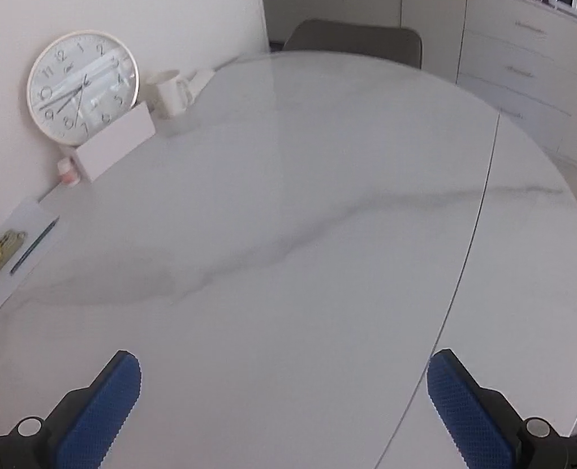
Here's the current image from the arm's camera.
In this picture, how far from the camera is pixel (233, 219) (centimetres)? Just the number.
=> 52.6
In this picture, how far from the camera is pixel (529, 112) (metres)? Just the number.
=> 1.725
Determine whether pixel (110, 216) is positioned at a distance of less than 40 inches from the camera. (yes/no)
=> yes
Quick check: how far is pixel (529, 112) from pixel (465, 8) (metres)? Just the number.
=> 0.756
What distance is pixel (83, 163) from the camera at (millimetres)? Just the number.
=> 613
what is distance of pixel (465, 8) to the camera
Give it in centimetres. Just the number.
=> 152.5
